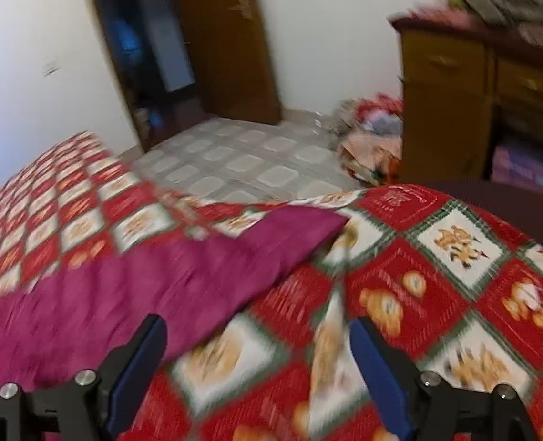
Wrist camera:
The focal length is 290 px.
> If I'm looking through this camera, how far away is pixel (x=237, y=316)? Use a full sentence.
From the lens, pixel (x=237, y=316) is about 0.7ft away.
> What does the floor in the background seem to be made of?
Tiles.
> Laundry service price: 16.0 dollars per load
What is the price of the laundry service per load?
16.0 dollars
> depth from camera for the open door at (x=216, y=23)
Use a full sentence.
Seen from the camera, the open door at (x=216, y=23) lies at a depth of 6.1ft.
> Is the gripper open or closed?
It is open.
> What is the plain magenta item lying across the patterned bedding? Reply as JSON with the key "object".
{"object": "piece of cloth"}
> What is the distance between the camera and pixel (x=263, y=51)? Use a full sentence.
Pixel (x=263, y=51) appears at a camera distance of 5.9ft.
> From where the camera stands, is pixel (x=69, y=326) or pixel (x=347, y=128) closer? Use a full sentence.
In the comparison between pixel (x=69, y=326) and pixel (x=347, y=128), the closer to the camera is pixel (x=69, y=326).
